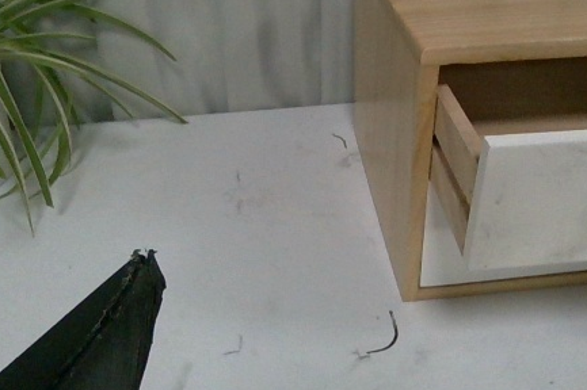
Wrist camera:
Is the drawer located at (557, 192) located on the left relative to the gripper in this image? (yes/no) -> No.
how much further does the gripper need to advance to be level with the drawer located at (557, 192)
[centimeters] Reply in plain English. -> The gripper's remaining advance to be level with the drawer located at (557, 192) is 13.3 cm.
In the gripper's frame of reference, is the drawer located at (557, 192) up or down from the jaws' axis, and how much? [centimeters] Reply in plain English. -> The gripper's vertical error to the drawer located at (557, 192), expressed in its own frame, is 8.6 cm down.
